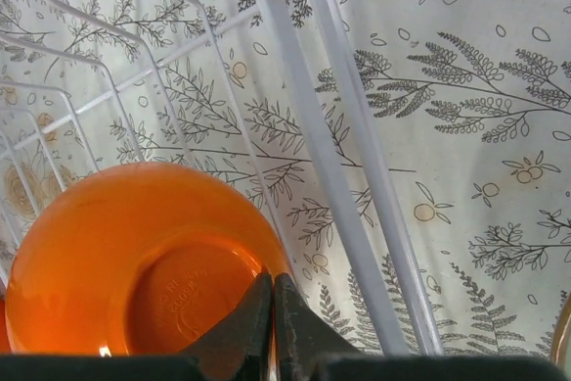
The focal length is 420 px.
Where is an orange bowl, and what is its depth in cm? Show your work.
Location: (146, 249)
Endpoints: (15, 259), (285, 259)
Size in the image = 285 - 15 = 270 px
Physical size ≈ 9.2 cm
Depth = focal length * physical size / size in the image = 420 * 9.2 / 270 = 14.3 cm
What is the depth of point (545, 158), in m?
0.159
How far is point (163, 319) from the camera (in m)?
0.133
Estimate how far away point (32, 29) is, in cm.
24.7
